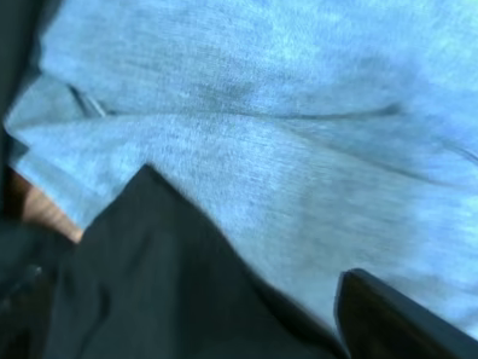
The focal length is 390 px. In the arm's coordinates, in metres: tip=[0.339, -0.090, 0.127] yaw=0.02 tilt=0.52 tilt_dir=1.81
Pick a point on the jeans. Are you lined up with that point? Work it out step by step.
Jeans: pixel (332, 71)
Where the gripper would land: (220, 228)
Gap right in the image ≈ 0.061 m
Gap up in the image ≈ 0.084 m
Image right, in the arm's axes = (cos(yaw), sin(yaw)) = (cos(0.02), sin(0.02)) = (1.000, 0.020)
Image up, in the arm's axes = (-sin(yaw), cos(yaw)) = (-0.020, 1.000)
Move = gap right × image right + gap up × image up = 0.061 × (1.000, 0.020) + 0.084 × (-0.020, 1.000) = (0.059, 0.085) m
Target = tip + move = (0.339, -0.090) + (0.059, 0.085) = (0.398, -0.005) m
Length of the move = √(0.059² + 0.085²) = 0.103 m
Lined up (within 0.02 m)? 0.103 ≥ 0.02, so no
